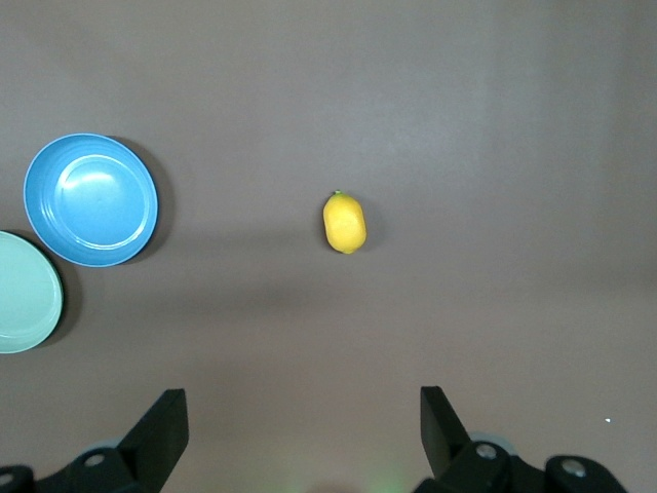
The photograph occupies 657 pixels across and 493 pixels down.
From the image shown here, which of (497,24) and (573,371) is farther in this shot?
(573,371)

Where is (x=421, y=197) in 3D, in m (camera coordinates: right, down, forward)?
(0.138, -0.077, 0.605)

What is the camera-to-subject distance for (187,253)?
62.5 cm

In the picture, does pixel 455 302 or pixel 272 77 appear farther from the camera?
pixel 455 302

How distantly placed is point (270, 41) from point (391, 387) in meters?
0.57

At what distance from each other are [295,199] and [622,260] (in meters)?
0.52

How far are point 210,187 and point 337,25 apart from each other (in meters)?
0.30

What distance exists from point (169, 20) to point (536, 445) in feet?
2.94

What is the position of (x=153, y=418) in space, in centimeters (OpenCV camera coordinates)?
(-5.6, 5.4, 12.5)

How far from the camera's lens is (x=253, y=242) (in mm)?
621

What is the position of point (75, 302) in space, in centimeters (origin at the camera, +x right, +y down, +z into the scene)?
(-41.6, 8.8, 64.1)

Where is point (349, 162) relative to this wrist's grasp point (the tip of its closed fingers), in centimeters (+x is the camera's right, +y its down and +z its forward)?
(3.9, -18.8, 43.3)

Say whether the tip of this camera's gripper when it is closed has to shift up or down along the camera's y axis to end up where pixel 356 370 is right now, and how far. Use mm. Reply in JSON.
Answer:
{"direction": "down", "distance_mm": 142}

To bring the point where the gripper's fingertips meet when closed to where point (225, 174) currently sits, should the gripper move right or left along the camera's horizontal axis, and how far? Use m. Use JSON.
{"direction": "left", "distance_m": 0.149}

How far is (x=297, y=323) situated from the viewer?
2.112 feet

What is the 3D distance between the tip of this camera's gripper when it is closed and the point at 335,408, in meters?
0.55

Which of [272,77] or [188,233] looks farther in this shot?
[188,233]

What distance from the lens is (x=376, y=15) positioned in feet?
1.83

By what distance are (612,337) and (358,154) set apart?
509 millimetres

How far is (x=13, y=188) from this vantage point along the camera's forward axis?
608 millimetres

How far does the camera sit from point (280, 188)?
605 mm

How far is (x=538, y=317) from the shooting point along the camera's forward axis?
25.11 inches

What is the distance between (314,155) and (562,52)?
385 millimetres

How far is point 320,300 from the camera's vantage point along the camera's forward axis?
25.05 inches

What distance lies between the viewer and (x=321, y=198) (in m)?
0.61
